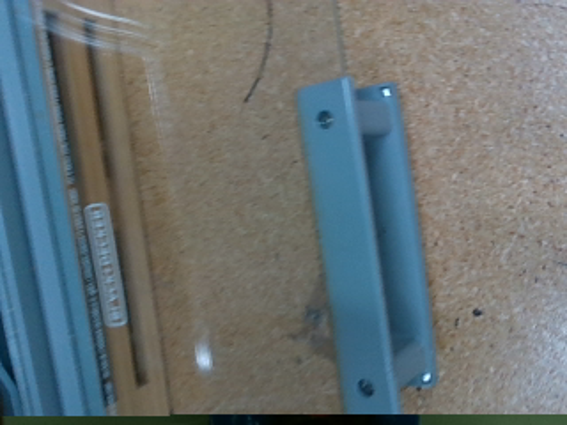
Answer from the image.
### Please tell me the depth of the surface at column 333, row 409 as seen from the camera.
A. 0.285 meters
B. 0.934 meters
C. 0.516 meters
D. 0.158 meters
A. 0.285 meters

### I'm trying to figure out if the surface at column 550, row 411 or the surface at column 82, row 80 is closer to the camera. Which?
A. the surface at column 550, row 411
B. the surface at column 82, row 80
A. the surface at column 550, row 411

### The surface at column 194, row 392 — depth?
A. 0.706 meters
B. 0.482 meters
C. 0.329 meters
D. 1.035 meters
C. 0.329 meters

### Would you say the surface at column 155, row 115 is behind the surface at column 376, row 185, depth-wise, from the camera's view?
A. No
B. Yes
B. Yes

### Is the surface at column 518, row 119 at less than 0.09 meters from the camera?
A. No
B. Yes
A. No

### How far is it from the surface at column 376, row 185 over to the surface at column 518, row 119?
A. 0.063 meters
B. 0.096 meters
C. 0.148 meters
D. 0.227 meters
A. 0.063 meters

